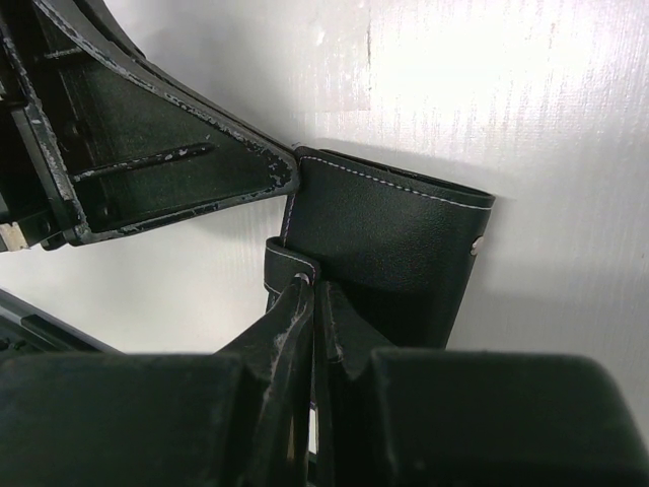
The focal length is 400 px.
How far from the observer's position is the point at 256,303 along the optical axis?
0.669 ft

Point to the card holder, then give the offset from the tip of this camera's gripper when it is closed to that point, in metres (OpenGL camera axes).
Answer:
[395, 245], offset (0.028, 0.017, 0.013)

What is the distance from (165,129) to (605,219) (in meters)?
0.146

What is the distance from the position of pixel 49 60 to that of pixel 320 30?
0.094 meters

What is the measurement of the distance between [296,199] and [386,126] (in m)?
0.044

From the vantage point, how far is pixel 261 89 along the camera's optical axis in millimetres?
174

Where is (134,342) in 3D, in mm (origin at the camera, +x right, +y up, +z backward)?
(-133, -72, -280)

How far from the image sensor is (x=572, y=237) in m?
0.121

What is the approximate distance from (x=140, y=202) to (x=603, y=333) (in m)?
0.163

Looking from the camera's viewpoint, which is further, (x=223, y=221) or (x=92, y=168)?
(x=223, y=221)

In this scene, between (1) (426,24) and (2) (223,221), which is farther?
(2) (223,221)

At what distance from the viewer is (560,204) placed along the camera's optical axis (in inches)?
4.78

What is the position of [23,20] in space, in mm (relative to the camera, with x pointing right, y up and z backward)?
(-91, 67, -121)

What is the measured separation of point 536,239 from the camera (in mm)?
127

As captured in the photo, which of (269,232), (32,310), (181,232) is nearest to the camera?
(269,232)

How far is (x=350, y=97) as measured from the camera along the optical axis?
0.498 feet

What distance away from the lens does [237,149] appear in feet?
0.483

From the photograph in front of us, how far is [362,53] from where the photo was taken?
14.6 cm
